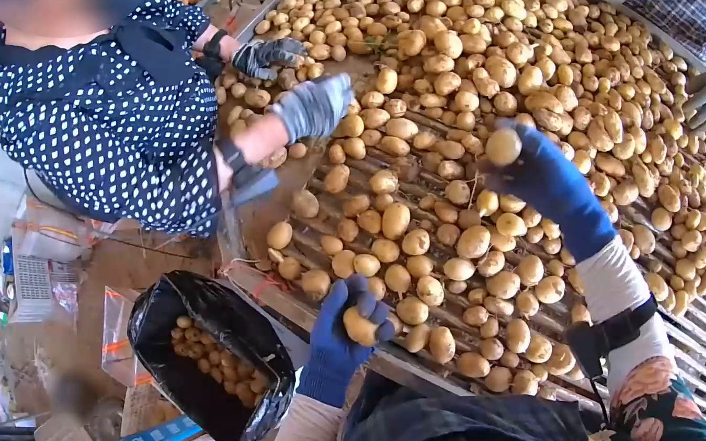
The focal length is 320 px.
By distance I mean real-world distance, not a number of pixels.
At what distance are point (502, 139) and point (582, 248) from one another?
0.508 feet

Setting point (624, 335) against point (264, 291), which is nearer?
point (624, 335)

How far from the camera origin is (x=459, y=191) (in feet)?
1.474

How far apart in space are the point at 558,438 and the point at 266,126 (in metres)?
0.473

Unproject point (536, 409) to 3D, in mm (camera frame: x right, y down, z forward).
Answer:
(166, 171, 220)

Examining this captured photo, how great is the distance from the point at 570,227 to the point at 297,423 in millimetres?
388

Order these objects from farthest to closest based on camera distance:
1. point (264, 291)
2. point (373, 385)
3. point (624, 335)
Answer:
1. point (373, 385)
2. point (264, 291)
3. point (624, 335)

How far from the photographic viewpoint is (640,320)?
0.222 meters

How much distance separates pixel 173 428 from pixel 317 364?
26.39 inches

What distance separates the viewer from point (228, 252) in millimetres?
494

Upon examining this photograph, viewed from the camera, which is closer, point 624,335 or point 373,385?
point 624,335

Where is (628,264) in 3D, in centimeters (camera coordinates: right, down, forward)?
(29.3, 4.2, 24.6)

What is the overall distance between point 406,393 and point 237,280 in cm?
32.0

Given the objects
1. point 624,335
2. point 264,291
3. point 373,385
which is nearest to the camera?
point 624,335

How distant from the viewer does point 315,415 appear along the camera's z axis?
33.1 centimetres

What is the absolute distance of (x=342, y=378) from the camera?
0.370 metres

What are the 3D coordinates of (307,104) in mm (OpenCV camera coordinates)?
(-63, -159, 416)

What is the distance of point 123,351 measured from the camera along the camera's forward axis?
2.839ft

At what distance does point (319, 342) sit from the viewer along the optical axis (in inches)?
14.49

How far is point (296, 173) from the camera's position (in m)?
0.555

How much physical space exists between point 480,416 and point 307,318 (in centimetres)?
27.6

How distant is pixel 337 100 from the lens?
42.7cm
